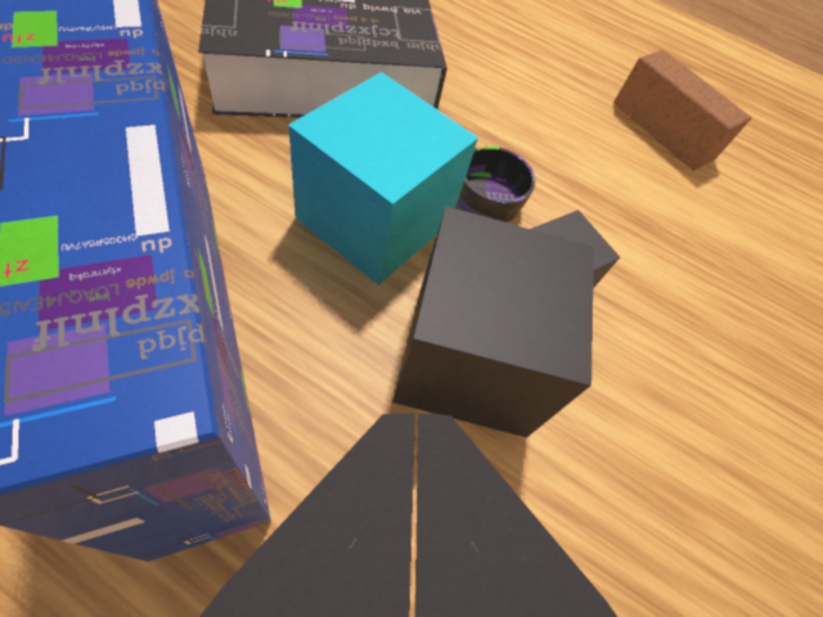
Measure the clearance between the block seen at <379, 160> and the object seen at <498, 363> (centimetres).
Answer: 1.5
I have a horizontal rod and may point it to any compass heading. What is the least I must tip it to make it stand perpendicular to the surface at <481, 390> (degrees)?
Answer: 0
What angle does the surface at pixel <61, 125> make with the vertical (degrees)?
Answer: 90
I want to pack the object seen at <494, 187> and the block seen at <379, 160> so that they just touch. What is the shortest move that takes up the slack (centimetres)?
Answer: 1.0
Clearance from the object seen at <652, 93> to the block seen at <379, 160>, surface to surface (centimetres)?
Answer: 16.0
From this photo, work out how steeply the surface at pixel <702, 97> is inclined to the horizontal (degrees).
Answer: 1
